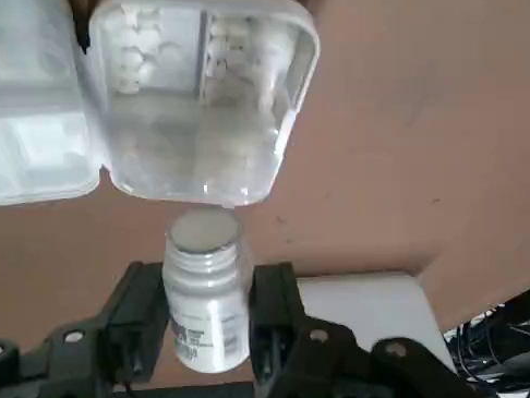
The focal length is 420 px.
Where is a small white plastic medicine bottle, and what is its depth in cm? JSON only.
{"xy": [206, 270], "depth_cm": 12.0}
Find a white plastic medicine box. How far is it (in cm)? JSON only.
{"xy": [184, 92], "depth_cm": 16.0}
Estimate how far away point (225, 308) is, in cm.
12.5
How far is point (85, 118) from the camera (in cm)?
16.3
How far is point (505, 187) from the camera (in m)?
0.273
